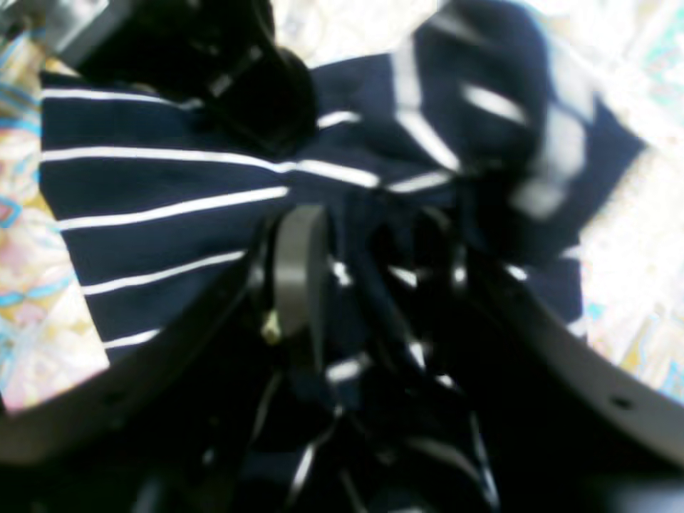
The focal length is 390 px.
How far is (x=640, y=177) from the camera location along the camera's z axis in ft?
0.681

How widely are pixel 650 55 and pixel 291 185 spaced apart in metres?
0.215

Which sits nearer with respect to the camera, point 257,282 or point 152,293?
point 257,282

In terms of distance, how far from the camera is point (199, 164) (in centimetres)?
18.0

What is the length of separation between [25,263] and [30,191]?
3.2cm

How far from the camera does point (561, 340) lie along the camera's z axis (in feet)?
0.211

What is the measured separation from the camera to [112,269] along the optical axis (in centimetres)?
17.4

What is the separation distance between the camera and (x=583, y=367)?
58mm

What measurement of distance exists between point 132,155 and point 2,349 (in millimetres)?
103

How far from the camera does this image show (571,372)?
5.7 cm

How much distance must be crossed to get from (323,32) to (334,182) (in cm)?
7.9

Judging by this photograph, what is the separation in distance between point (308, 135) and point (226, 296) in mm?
109

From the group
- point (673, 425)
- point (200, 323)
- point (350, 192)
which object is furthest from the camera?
point (350, 192)

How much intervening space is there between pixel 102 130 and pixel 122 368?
5.88 inches

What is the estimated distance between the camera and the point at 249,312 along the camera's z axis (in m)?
0.084

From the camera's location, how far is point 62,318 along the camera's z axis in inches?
7.11

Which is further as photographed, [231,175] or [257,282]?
[231,175]

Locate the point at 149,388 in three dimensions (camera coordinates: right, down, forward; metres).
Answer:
(-0.028, 0.020, 0.060)

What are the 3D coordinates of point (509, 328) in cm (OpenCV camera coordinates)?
(3.0, 1.3, 6.8)

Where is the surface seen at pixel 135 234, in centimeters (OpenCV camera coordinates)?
(-8.9, -1.0, 17.5)

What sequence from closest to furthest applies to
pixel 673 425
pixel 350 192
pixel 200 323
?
pixel 673 425 < pixel 200 323 < pixel 350 192

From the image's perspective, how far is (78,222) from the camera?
175mm

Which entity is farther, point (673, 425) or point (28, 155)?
point (28, 155)
